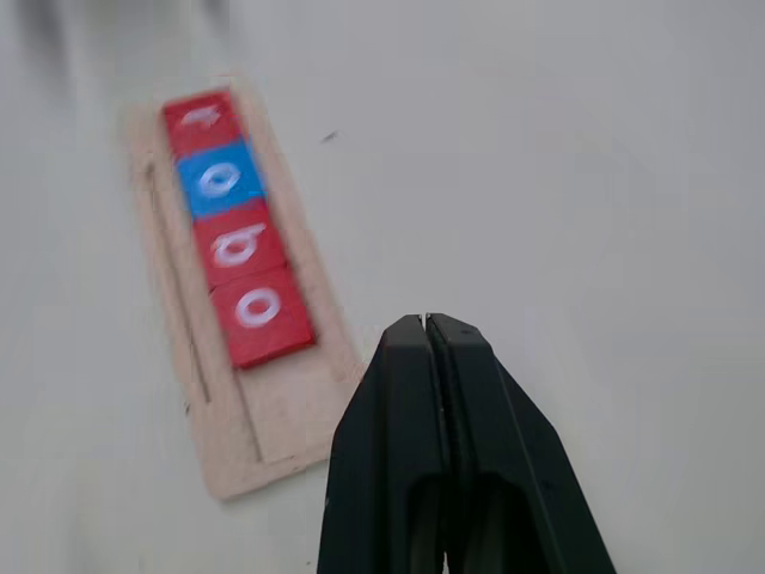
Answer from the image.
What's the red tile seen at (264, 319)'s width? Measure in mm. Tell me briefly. I'd say 32 millimeters.
